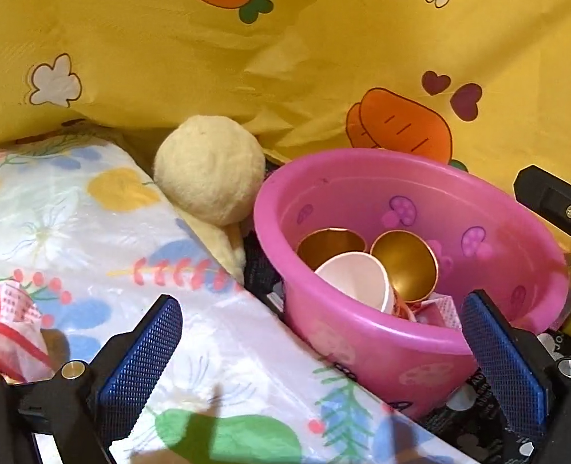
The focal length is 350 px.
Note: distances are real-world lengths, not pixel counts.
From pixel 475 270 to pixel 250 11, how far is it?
446mm

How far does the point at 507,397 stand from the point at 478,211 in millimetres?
276

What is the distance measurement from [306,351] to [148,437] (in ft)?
0.389

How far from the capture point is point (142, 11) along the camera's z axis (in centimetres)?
34.5

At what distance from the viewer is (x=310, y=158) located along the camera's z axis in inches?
11.88

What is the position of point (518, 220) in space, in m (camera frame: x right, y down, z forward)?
(0.206, -0.006, 0.260)

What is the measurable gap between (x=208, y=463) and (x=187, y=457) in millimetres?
12

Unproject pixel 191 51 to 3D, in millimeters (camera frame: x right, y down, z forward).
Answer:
(-137, -247, 427)

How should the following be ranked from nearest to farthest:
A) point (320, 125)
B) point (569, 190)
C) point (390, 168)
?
point (569, 190), point (390, 168), point (320, 125)

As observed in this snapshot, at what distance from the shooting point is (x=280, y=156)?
0.581m

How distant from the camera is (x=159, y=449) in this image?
0.159m

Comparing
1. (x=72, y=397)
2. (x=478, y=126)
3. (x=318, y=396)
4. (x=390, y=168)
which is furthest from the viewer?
(x=478, y=126)

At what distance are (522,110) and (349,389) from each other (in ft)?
1.182

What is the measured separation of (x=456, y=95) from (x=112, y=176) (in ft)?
1.356

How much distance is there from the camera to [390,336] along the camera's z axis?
0.151m

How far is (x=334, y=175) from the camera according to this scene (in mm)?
320

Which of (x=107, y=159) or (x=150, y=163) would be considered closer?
(x=107, y=159)

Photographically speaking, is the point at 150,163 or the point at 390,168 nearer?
the point at 390,168

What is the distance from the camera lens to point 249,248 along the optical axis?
51.1 cm

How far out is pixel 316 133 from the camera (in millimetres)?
529

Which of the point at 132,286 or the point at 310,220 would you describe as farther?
the point at 310,220

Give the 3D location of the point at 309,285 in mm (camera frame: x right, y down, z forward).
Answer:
(12, 27, 173)

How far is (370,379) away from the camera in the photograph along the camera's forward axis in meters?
0.208
